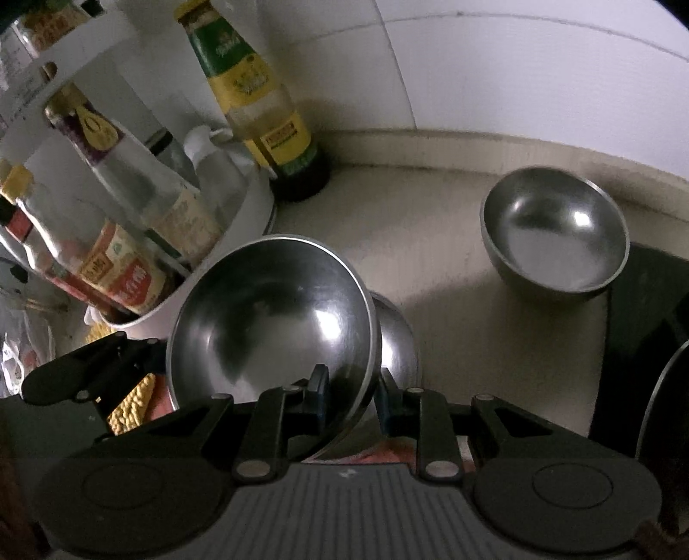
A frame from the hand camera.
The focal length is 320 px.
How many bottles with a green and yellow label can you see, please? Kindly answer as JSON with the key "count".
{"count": 1}
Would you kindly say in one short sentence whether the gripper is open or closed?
The gripper is partly open, with a gap between its fingers.
Is the spot at pixel (x=530, y=348) more distant from the camera than 10 cm?
Yes.
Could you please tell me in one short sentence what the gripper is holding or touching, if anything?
The gripper is holding a shiny metal bowl by its rim.
